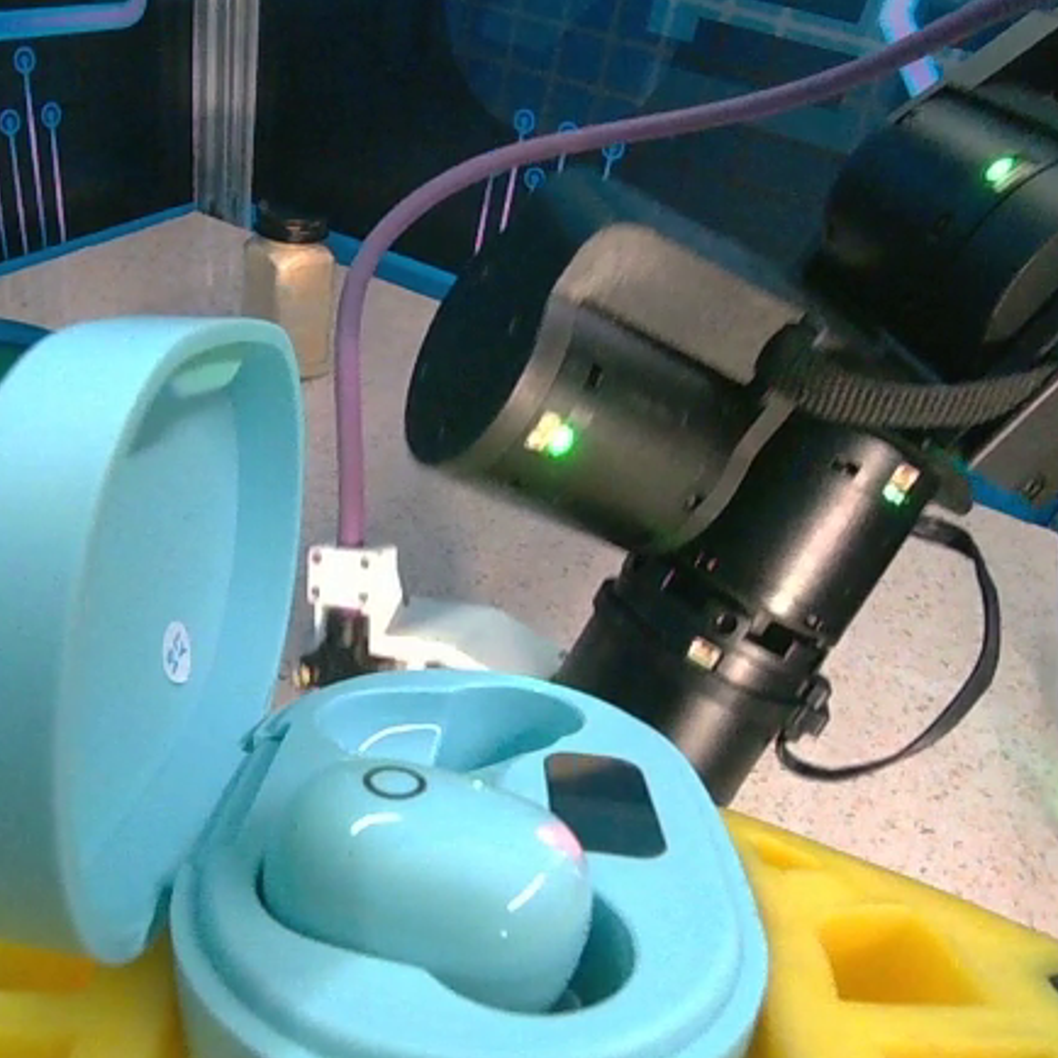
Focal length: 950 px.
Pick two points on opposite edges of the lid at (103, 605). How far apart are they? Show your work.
Real size ≈ 3.9 cm
Edges: (33, 945), (164, 319)
Apparent size = √((164 - 33)² + (945 - 319)²) = 640 px
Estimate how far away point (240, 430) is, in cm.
8.9
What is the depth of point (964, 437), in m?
0.189
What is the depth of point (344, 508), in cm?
25.5
